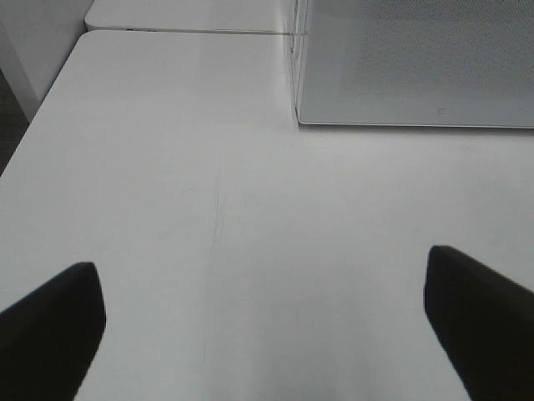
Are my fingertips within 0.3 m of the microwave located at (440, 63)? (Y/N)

N

